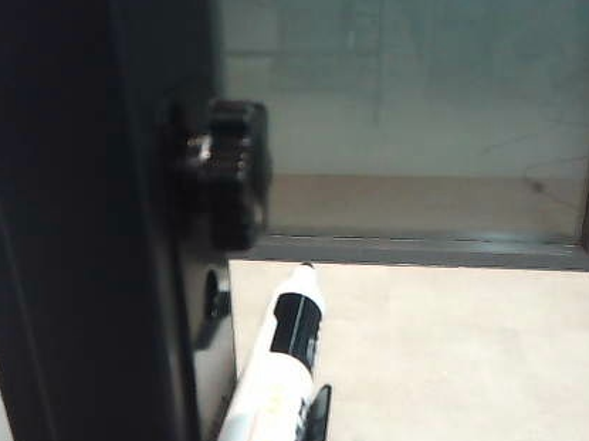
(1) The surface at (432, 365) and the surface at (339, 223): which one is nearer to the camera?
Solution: The surface at (432, 365)
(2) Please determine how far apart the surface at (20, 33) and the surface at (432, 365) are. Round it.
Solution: Approximately 1.5 metres
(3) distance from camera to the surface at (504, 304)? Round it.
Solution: Approximately 1.7 metres
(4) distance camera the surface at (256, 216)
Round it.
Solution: Approximately 0.1 metres
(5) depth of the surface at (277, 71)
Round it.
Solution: Approximately 1.7 metres
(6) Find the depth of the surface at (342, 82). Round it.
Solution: Approximately 1.7 metres
